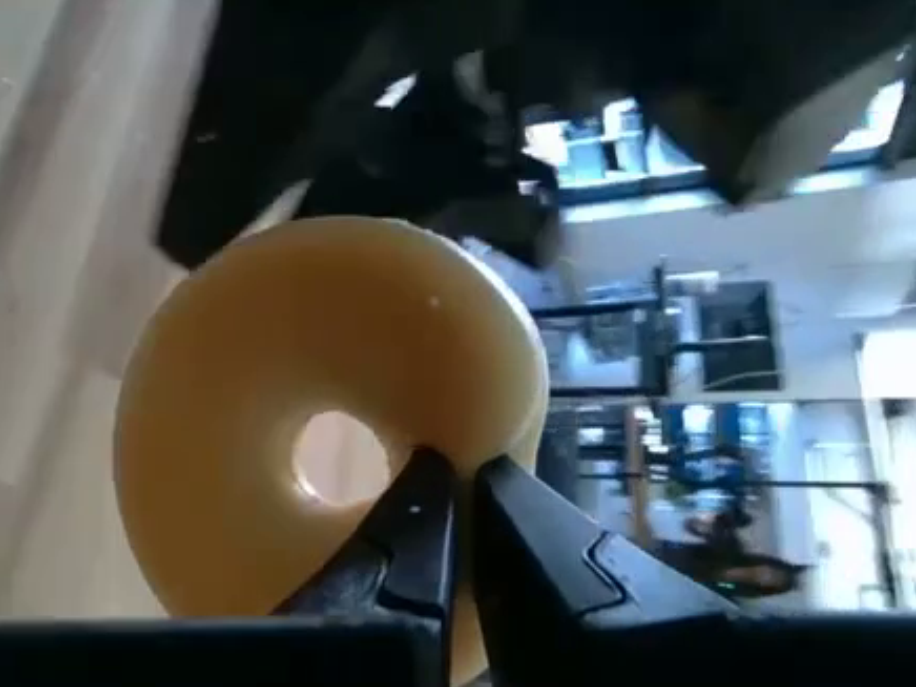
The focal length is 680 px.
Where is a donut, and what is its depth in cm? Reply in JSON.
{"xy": [345, 316], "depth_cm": 11.4}
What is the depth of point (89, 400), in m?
0.249
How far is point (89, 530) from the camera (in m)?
0.245
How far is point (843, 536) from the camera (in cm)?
378.6
